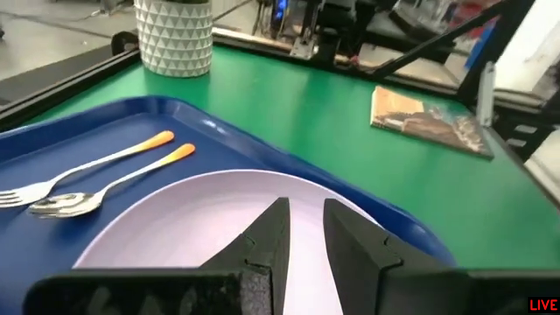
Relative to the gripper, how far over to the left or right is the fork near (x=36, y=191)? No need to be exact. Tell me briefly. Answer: 24 cm left or so.
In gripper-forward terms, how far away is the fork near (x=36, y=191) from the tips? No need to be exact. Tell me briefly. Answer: 14 cm more.
